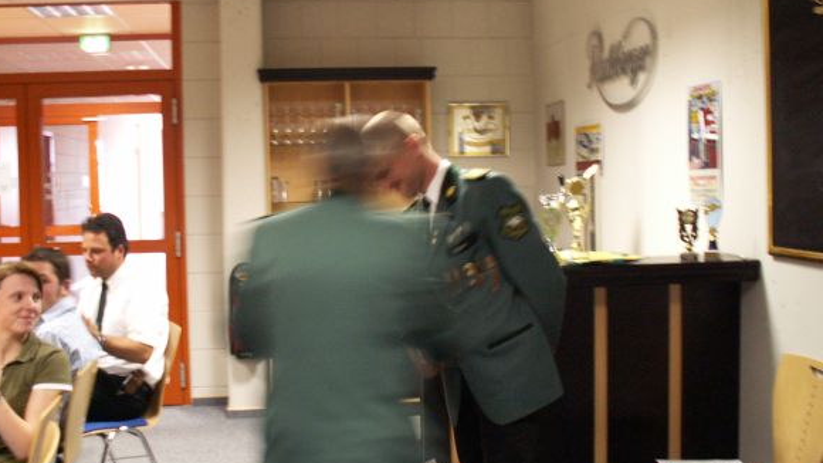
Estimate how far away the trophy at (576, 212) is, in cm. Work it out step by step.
Edges: (577, 175), (577, 251)
Actual size ≈ 30.5 cm
Size in pixels = 251 − 175 = 76 px
Focal length ≈ 920 px
Depth = focal length × actual size ÷ size in pixels = 920 × 30.5 ÷ 76 = 369.2 cm
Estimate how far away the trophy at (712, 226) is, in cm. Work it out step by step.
Edges: (714, 196), (709, 251)
Actual size ≈ 20.4 cm
Size in pixels = √((714 − 709)² + (251 − 196)²) = 55 px
Depth = focal length × actual size ÷ size in pixels = 920 × 20.4 ÷ 55 = 341.2 cm
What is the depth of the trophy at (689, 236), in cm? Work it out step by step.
Edges: (687, 207), (687, 258)
Actual size ≈ 18.2 cm
Size in pixels = 258 − 207 = 51 px
Depth = focal length × actual size ÷ size in pixels = 920 × 18.2 ÷ 51 = 328.3 cm
